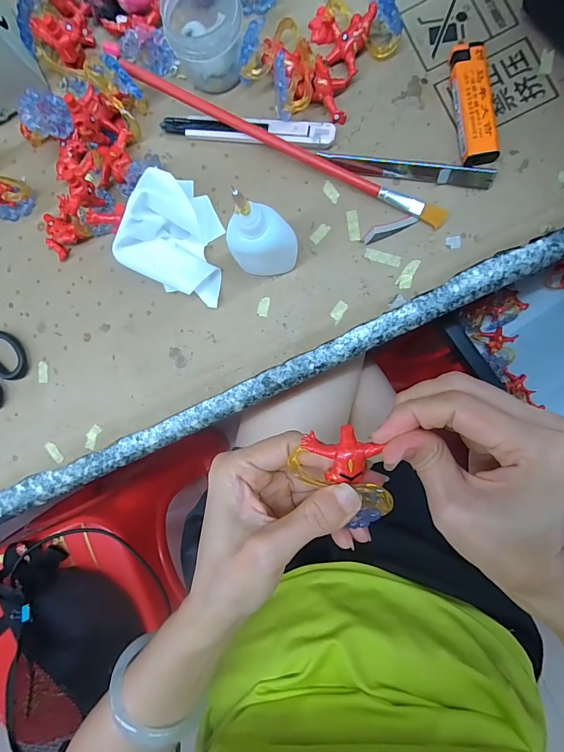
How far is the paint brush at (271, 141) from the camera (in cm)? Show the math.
Edge pixels: (104, 51), (446, 221)
Physical span parallel to the image plane: about 27.8 cm
Apparent span = sqrt((446 - 104)^2 + (221 - 51)^2) = 382 px
Focal length: about 380 px
Distance = focal length * physical span / apparent span = 380 * 27.8 / 382 = 27.7 cm
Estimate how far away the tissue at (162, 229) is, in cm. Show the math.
Edge pixels: (112, 242), (221, 283)
Physical span parallel to the image plane: about 8.2 cm
Apparent span = sqrt((221 - 112)^2 + (283 - 242)^2) = 116 px
Distance = focal length * physical span / apparent span = 380 * 8.2 / 116 = 26.9 cm
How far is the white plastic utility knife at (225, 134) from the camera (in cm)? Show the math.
Edge pixels: (160, 126), (336, 136)
Physical span parallel to the image plane: about 13.2 cm
Apparent span = sqrt((336 - 160)^2 + (136 - 126)^2) = 176 px
Distance = focal length * physical span / apparent span = 380 * 13.2 / 176 = 28.5 cm
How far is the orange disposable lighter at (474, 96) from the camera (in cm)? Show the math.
Edge pixels: (464, 43), (482, 164)
Physical span parallel to the image plane: about 8.6 cm
Apparent span = sqrt((482 - 464)^2 + (164 - 43)^2) = 122 px
Distance = focal length * physical span / apparent span = 380 * 8.6 / 122 = 26.8 cm
